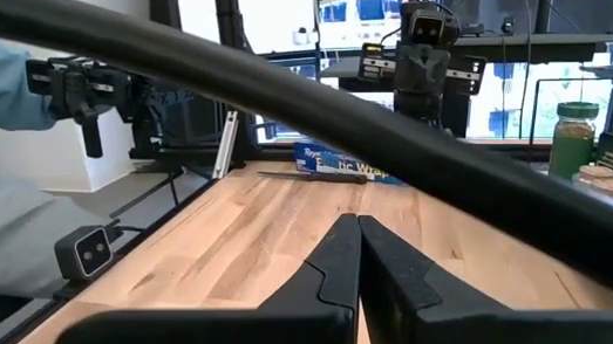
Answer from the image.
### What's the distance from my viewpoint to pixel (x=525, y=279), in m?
~0.381 m

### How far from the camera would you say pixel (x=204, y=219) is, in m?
~0.568 m

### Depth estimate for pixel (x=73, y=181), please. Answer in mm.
~2737 mm

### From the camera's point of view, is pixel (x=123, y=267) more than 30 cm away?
Yep

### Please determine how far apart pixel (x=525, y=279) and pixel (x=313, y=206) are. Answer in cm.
~30.2 cm

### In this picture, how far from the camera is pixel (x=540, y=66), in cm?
~108.0 cm

